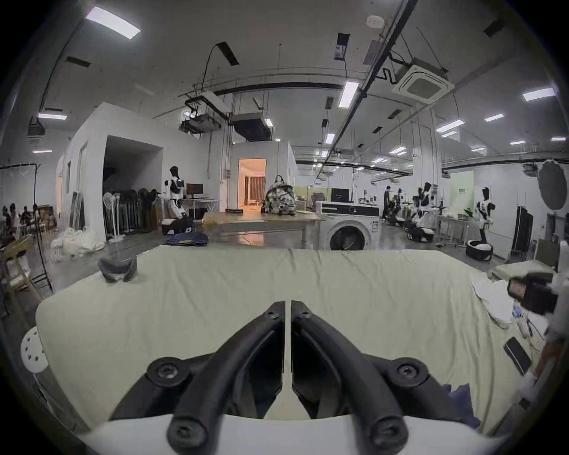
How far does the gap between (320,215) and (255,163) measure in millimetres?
5850

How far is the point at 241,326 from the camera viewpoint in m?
0.37

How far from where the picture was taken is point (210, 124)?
187.66 inches

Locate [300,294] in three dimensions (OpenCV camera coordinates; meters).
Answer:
(0.054, 0.223, 0.540)

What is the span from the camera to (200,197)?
5.39 m

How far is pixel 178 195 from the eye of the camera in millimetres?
3297

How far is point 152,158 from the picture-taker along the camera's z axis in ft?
12.44

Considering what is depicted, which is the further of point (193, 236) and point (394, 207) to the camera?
point (394, 207)

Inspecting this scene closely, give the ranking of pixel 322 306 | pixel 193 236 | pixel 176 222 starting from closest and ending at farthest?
1. pixel 322 306
2. pixel 193 236
3. pixel 176 222

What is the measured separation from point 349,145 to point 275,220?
838.7 centimetres

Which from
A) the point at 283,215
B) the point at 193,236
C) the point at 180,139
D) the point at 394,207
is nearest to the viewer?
the point at 193,236

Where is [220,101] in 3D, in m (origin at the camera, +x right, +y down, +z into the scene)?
(-1.672, -3.289, 3.385)

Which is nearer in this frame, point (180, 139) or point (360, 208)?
point (360, 208)

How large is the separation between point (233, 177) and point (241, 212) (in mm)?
5691

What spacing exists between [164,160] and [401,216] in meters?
8.71

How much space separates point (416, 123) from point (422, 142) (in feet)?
2.98

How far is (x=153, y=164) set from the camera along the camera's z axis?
3818 millimetres

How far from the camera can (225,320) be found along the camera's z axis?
14.88 inches

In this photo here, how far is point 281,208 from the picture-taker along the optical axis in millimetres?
1359

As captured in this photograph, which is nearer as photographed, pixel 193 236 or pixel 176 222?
pixel 193 236

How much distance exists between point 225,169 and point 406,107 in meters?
8.04

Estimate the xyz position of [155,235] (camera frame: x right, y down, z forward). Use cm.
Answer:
(-295.4, 18.2, 313.3)

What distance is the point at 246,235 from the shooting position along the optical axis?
1145 mm
